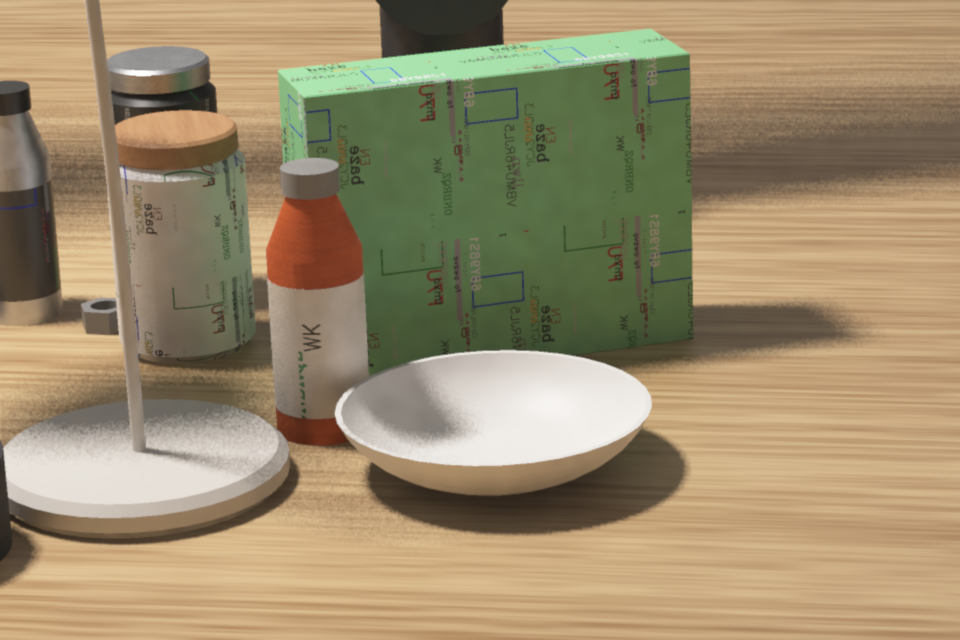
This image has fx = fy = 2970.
The camera is separated from the nut near x=100, y=316 by 1.71 m.
The camera is separated from the bowl near x=493, y=419 by 1.55 m.
The camera is separated from the box near x=511, y=192 by 1.61 m.
The camera is separated from the jar near x=186, y=235 by 1.63 m.
The camera is separated from the point at x=925, y=488 by 1.46 m.
The camera is separated from the point at x=77, y=93 by 2.22 m.
